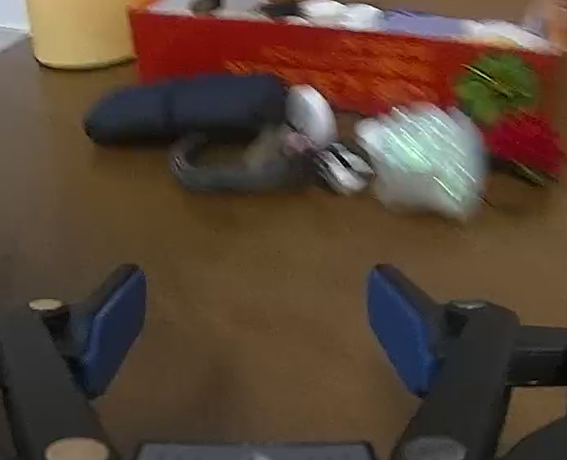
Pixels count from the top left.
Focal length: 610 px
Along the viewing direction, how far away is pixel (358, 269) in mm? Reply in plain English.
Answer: The camera is 308 mm from pixel (358, 269).
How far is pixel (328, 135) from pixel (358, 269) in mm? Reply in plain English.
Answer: Best guess: 101 mm.
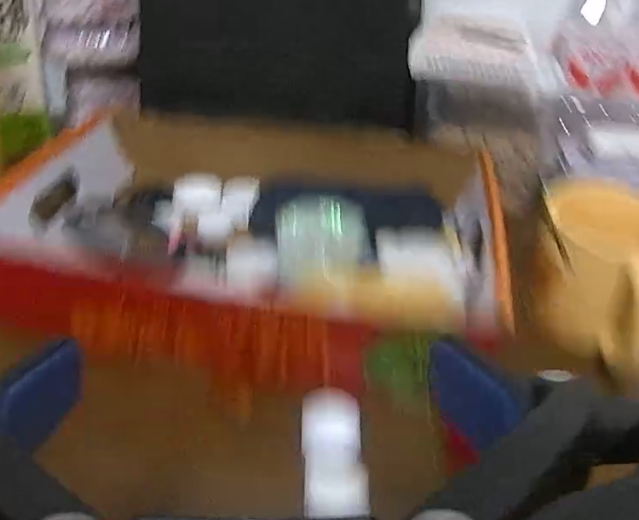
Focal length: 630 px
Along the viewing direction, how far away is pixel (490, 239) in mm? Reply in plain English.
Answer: The camera is 377 mm from pixel (490, 239).
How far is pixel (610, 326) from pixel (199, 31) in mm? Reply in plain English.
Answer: Best guess: 410 mm.
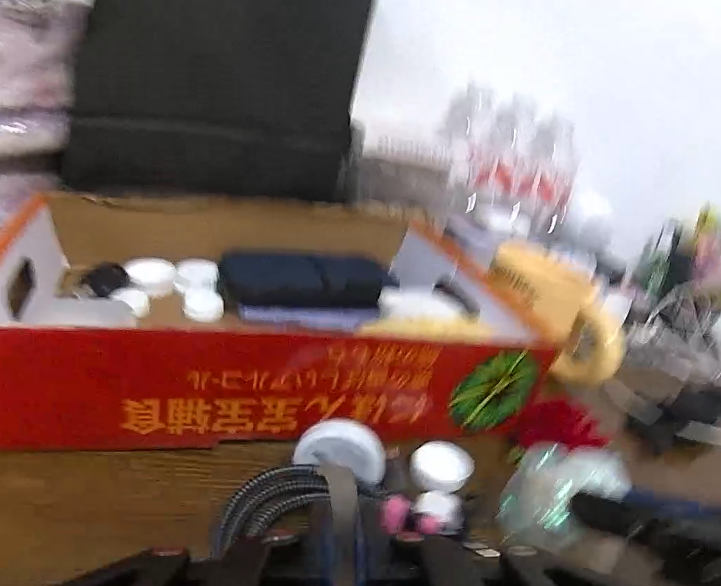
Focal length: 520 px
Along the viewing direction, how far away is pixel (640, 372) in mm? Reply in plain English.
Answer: The camera is 464 mm from pixel (640, 372).
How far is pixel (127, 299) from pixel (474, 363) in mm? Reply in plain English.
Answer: Best guess: 240 mm.
